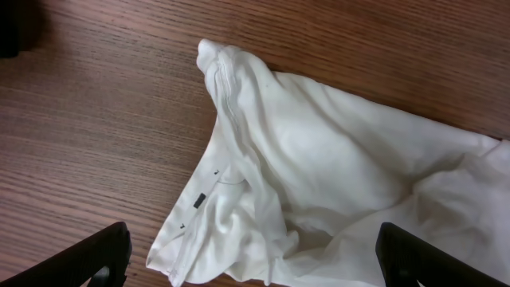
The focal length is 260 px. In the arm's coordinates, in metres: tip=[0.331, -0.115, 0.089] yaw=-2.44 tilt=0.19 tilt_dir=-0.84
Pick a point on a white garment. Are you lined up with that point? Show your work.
White garment: pixel (324, 164)
Going straight down, the gripper lands at: (254, 164)
Gap right in the image ≈ 0.048 m
Gap up in the image ≈ -0.001 m
Image right, in the arm's axes = (cos(yaw), sin(yaw)) = (cos(-2.44), sin(-2.44)) = (-0.764, -0.645)
Image up, in the arm's axes = (-sin(yaw), cos(yaw)) = (0.645, -0.764)
Move = gap right · image right + gap up · image up = 0.048 · (-0.764, -0.645) + (-0.001) · (0.645, -0.764) = (-0.037, -0.030) m
Target = tip + move = (0.331, -0.115) + (-0.037, -0.030) = (0.294, -0.145) m
Length of the move = √((-0.037)² + (-0.030)²) = 0.048 m
Lined up (within 0.02 m)? 0.048 ≥ 0.02, so no
